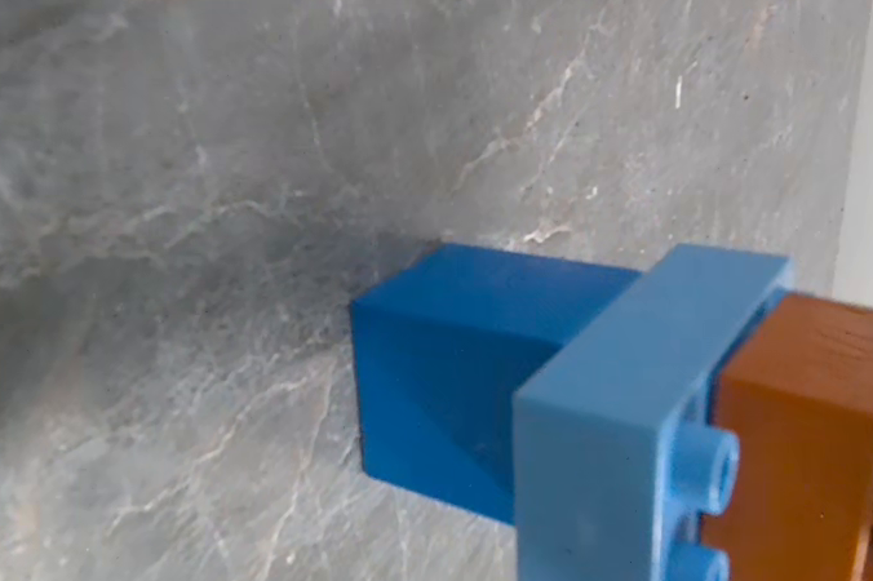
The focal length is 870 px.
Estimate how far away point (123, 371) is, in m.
0.108
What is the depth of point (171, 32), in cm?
10.5
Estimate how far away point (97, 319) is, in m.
0.103
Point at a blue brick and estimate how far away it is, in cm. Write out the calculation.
Position in the image: (624, 461)
Opposite edges: (512, 415), (738, 461)
Span in the image = √((738 - 512)² + (461 - 415)²) = 231 px
Real span ≈ 2.6 cm
Distance from the camera = focal length × real span / span in the image = 870 × 2.6 / 231 = 9.8 cm
